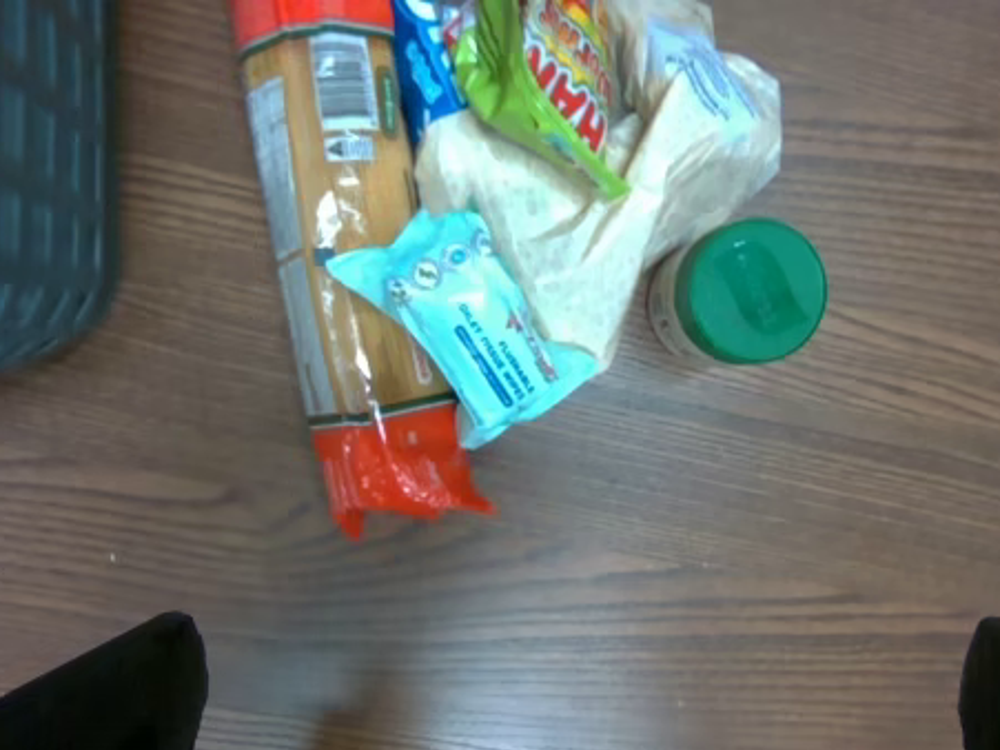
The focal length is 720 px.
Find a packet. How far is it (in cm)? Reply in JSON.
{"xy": [535, 56], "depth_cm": 30.2}
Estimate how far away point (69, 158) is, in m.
0.29
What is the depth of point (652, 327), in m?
0.40
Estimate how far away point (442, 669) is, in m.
0.40
